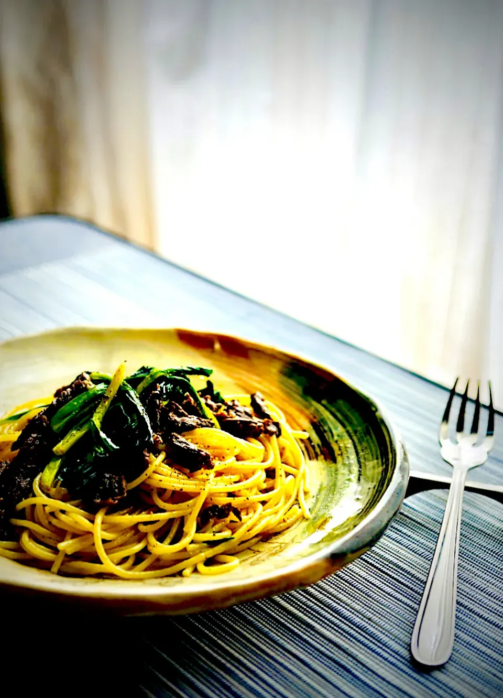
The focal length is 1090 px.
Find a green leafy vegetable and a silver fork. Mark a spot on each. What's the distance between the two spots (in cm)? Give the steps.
Green leafy vegetable: at (95, 416), depth ≈ 60.2 cm
Silver fork: at (448, 541), depth ≈ 57.3 cm
Gap across the image ≈ 20.0 cm
Depth gap = 60.2 - 57.3 = 2.9 cm
Distance = √(gap across the image² + depth gap²) = √(20.0² + 2.9²) = 20.2 cm
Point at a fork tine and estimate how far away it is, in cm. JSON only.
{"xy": [462, 410], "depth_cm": 66.9}
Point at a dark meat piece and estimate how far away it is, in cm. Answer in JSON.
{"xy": [54, 406], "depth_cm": 62.5}
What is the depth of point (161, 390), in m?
0.637
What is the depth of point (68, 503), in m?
0.593
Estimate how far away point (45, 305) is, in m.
0.880
